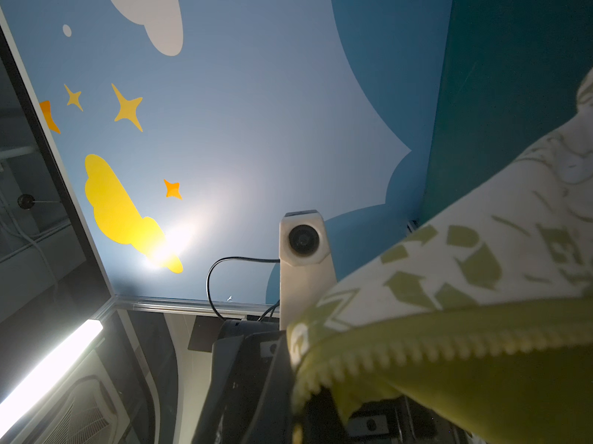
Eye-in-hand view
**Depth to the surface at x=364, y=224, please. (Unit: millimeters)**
roughly 653 millimeters

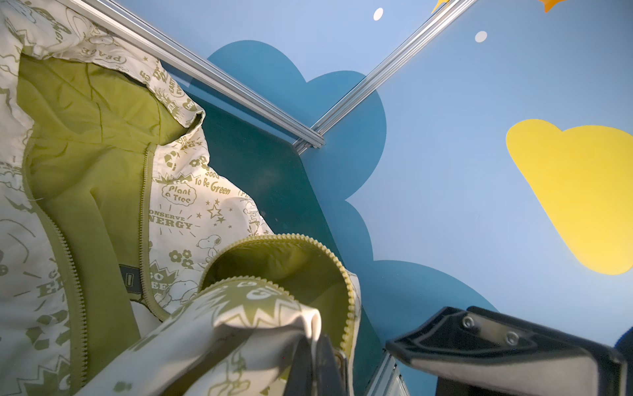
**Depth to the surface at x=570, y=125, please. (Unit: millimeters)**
roughly 478 millimeters

